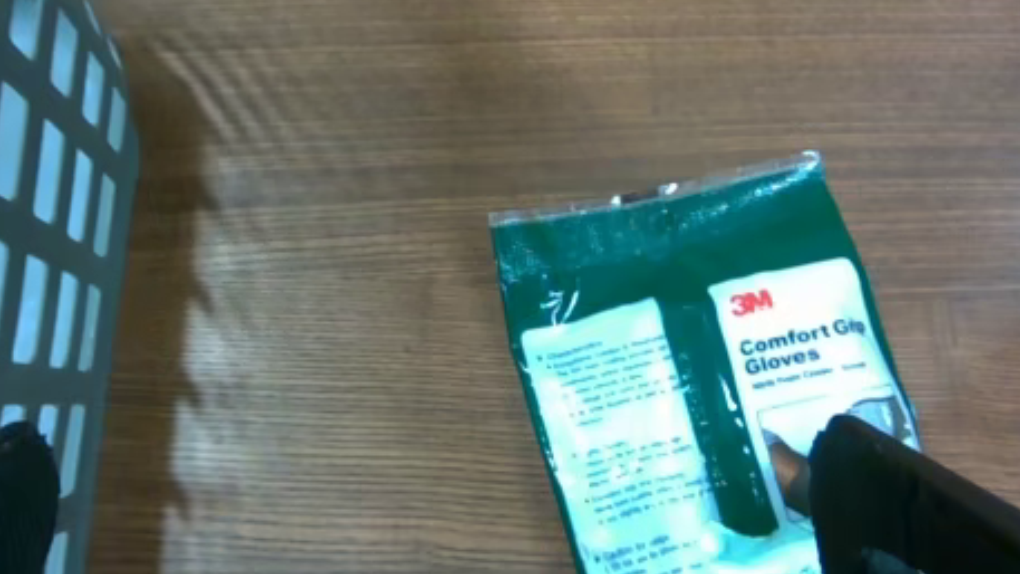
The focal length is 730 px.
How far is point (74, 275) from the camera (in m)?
0.221
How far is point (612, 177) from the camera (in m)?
0.292
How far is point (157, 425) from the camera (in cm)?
26.6
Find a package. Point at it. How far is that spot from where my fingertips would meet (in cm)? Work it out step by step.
Where the fingertips would meet: at (429, 462), depth ~ 9.5 cm
Package: at (697, 336), depth ~ 25.9 cm
Forward = object depth - fingertip depth = 25.9 - 9.5 = 16.4 cm
Right of the fingertips ~ 9.4 cm
Down from the fingertips ~ 1.3 cm
Straight-line distance = sqrt(forward**2 + right**2 + down**2) = sqrt(16.4**2 + 9.4**2 + 1.3**2) = 18.9 cm
